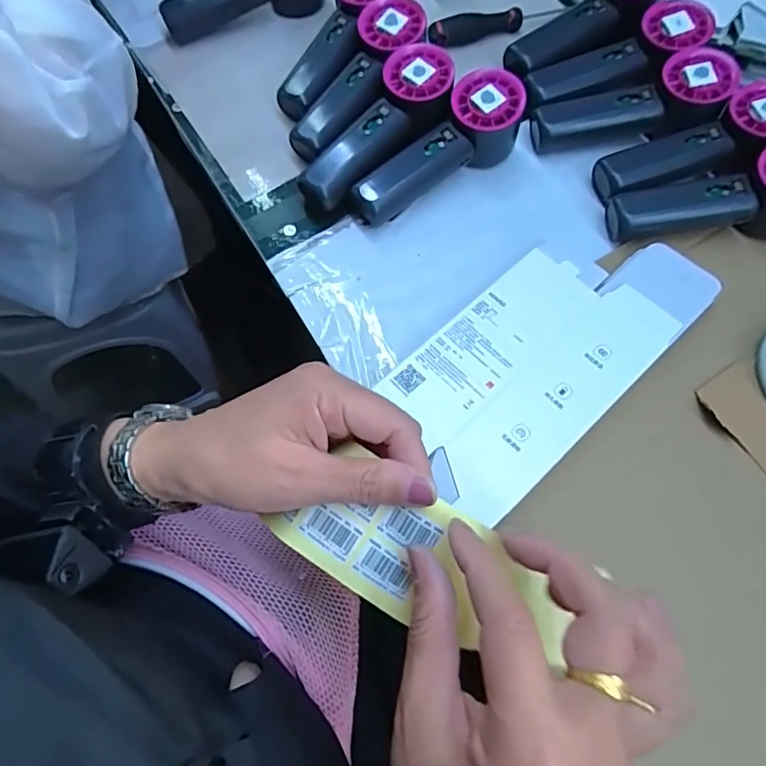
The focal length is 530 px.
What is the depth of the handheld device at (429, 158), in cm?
42.8
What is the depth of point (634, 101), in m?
0.43
